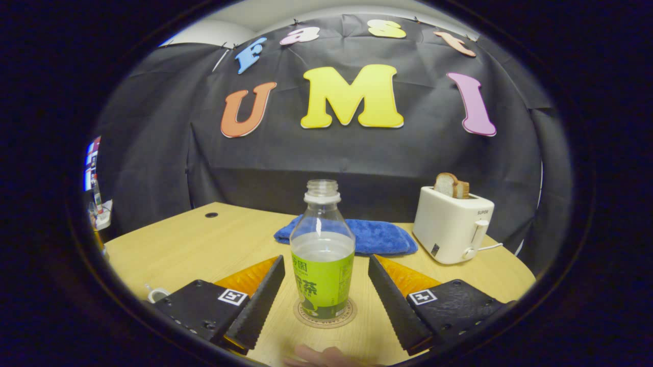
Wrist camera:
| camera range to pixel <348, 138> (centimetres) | 50.9 |
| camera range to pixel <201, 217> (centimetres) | 45.8 |
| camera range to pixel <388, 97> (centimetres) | 44.8 |
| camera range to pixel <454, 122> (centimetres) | 37.2 |
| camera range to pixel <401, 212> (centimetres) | 50.1 |
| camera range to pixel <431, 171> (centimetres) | 43.8 |
